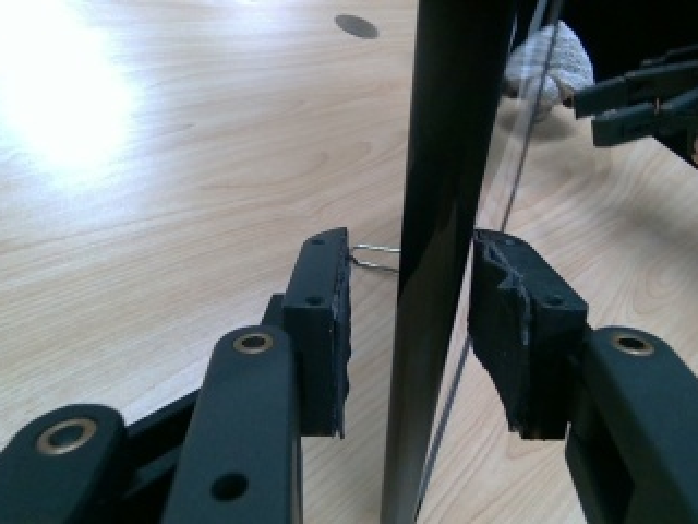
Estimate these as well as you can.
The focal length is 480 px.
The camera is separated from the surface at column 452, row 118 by 3 inches.
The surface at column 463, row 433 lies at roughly 9 inches from the camera.
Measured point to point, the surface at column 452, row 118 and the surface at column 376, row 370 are 8 inches apart.
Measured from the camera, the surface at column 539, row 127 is 19 inches away.
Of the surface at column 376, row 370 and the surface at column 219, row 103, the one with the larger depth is the surface at column 219, row 103.
